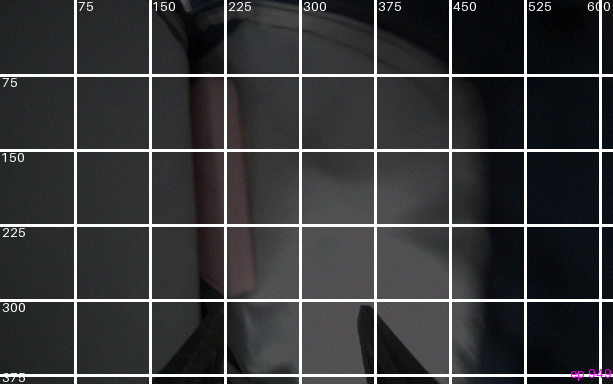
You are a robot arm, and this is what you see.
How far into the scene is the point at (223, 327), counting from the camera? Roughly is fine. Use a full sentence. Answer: The point at (223, 327) appears at a camera distance of 0.08 m.
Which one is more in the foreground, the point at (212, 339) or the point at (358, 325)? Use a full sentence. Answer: In the comparison between the point at (212, 339) and the point at (358, 325), the closer to the camera is the point at (212, 339).
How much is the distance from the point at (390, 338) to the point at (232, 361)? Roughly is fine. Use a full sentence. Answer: A string stretched from the point at (390, 338) to the point at (232, 361) would measure 0.23 m.
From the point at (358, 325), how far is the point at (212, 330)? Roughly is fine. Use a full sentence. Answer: The direct distance between the point at (358, 325) and the point at (212, 330) works out to 0.06 m.
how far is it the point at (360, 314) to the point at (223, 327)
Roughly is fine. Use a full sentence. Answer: A string stretched from the point at (360, 314) to the point at (223, 327) would measure 0.06 m.
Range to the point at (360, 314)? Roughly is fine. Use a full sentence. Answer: The point at (360, 314) lies at roughly 0.10 m from the camera.
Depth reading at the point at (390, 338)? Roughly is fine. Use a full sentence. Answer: The camera sees the point at (390, 338) at a depth of 0.07 m.
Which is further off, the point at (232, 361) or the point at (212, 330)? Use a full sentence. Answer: Depth comparison of the point at (232, 361) and the point at (212, 330): the farther is the point at (232, 361).
